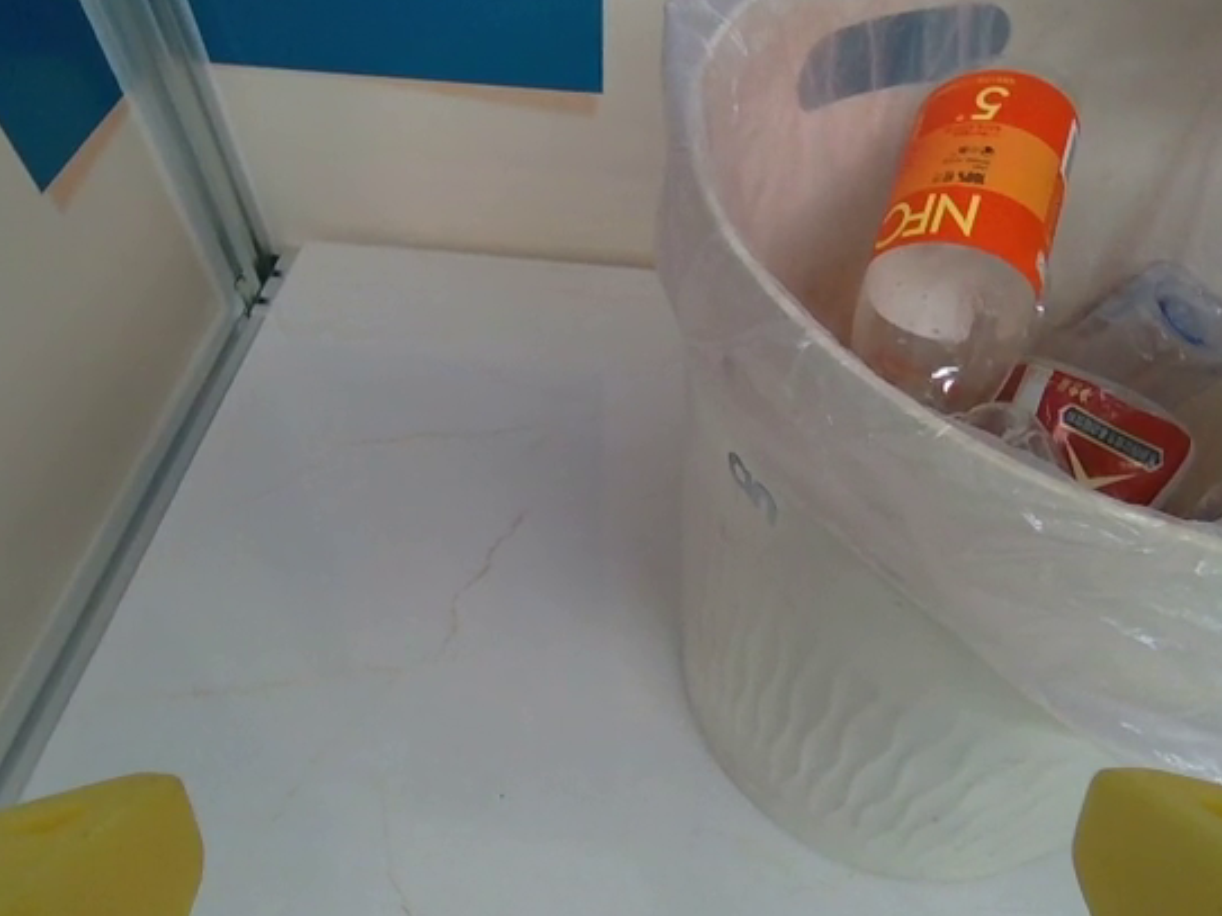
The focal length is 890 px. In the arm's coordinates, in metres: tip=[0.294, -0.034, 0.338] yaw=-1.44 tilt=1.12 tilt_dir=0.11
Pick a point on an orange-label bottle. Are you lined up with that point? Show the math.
Orange-label bottle: pixel (993, 138)
Where the gripper would land if it went straight down: below the image
Error right in the image ≈ 0.123 m
Error up in the image ≈ 0.240 m
Image right, in the arm's axes = (cos(yaw), sin(yaw)) = (cos(-1.44), sin(-1.44)) = (0.130, -0.991)
Image up, in the arm's axes = (-sin(yaw), cos(yaw)) = (0.991, 0.130)
Move = error right × image right + error up × image up = 0.123 × (0.130, -0.991) + 0.240 × (0.991, 0.130) = (0.254, -0.091) m
New position = tip + move = (0.294, -0.034) + (0.254, -0.091) = (0.548, -0.125) m
Length of the move = √(0.254² + (-0.091)²) = 0.270 m
Lined up (within 0.02 m)? 0.270 ≥ 0.02, so no
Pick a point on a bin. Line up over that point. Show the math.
Bin: pixel (968, 719)
Where the gripper would land if it went straight down: below the image
Error right in the image ≈ 0.092 m
Error up in the image ≈ 0.066 m
Image right, in the arm's axes = (cos(yaw), sin(yaw)) = (cos(-1.44), sin(-1.44)) = (0.130, -0.991)
Image up, in the arm's axes = (-sin(yaw), cos(yaw)) = (0.991, 0.130)
Move = error right × image right + error up × image up = 0.092 × (0.130, -0.991) + 0.066 × (0.991, 0.130) = (0.077, -0.083) m
New position = tip + move = (0.294, -0.034) + (0.077, -0.083) = (0.371, -0.117) m
Length of the move = √(0.077² + (-0.083)²) = 0.113 m
Lined up before the move (within 0.02 m)? 0.113 ≥ 0.02, so no
